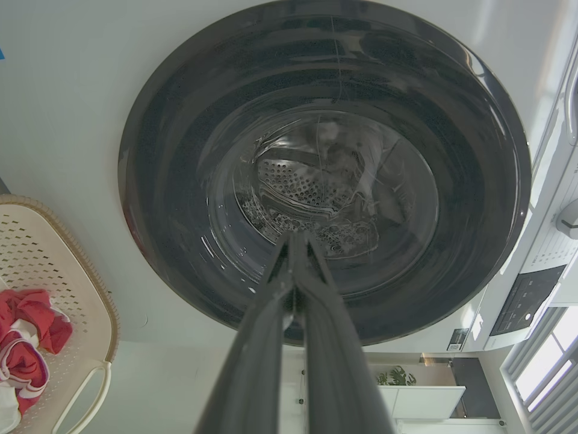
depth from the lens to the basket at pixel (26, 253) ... 40 cm
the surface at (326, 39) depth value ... 27 cm
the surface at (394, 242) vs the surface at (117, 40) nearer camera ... The surface at (117, 40)
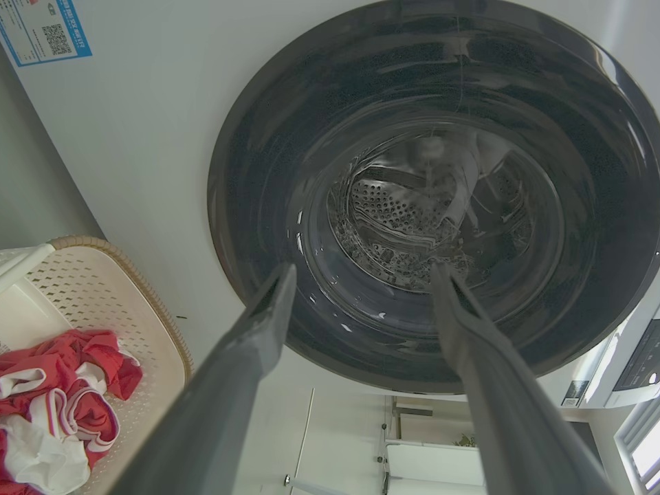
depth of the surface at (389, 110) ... 31 cm
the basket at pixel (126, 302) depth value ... 45 cm
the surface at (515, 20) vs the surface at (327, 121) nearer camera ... The surface at (515, 20)
